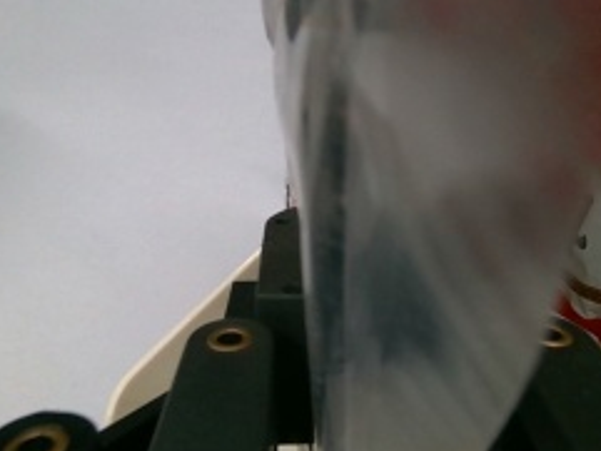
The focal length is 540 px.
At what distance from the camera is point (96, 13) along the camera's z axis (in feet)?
1.765

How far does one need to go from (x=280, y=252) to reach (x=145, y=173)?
301 millimetres

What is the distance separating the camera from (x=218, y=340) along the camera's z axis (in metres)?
0.077

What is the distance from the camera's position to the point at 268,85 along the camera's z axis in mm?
412

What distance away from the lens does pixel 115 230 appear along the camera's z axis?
347 mm

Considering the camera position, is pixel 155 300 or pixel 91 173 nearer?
pixel 155 300

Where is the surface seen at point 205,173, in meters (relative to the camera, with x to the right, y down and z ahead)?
(-0.064, -0.035, 0.366)

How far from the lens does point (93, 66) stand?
0.476 meters

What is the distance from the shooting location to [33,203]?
37.7 centimetres

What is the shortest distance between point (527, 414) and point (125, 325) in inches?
10.58

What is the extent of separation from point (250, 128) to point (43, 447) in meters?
0.340

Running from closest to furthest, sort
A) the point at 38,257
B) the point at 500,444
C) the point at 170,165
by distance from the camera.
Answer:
the point at 500,444 < the point at 38,257 < the point at 170,165

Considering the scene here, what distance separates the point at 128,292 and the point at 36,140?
0.184 metres

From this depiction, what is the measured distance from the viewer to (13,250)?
0.350m

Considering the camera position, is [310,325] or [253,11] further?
[253,11]

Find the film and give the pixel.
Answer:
(430, 225)

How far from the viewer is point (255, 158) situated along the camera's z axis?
1.204ft

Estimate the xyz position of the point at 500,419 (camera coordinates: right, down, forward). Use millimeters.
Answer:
(25, 24, 67)
